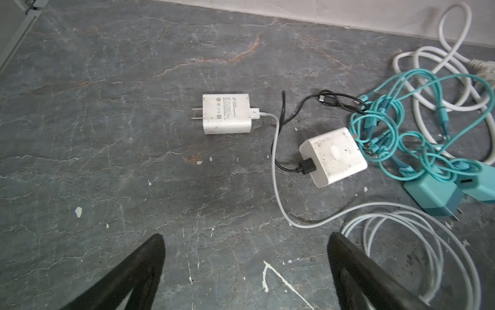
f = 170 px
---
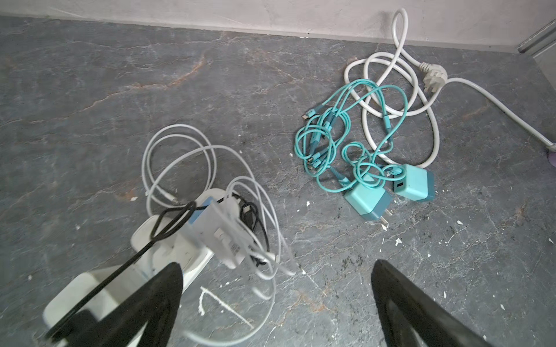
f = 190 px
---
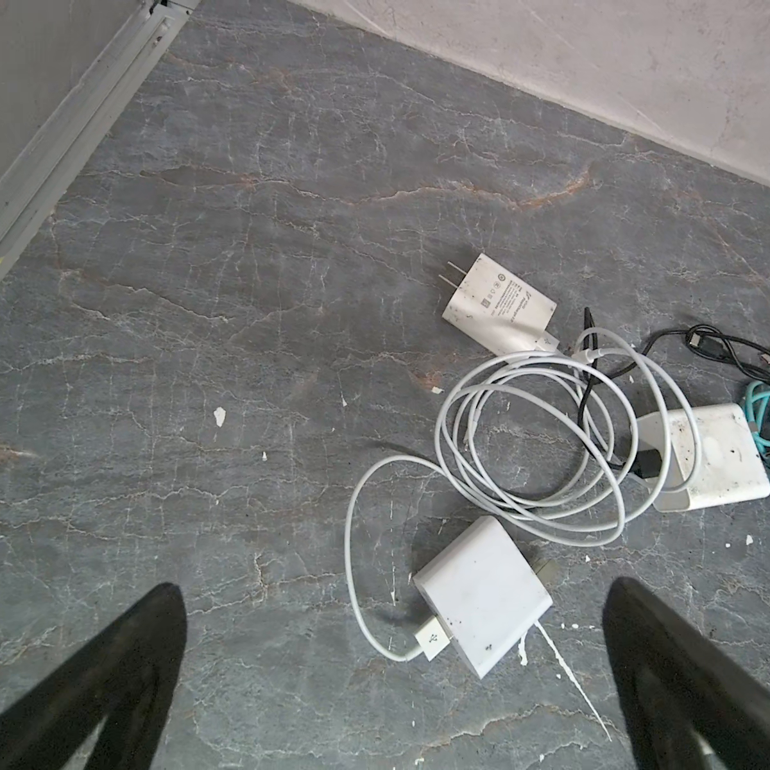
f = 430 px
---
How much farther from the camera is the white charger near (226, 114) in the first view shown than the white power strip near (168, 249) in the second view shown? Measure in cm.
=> 6.5 cm
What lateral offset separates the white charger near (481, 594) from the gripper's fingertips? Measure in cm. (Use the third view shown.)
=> Right 4.3 cm
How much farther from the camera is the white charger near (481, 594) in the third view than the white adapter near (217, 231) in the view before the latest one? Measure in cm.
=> 5.1 cm
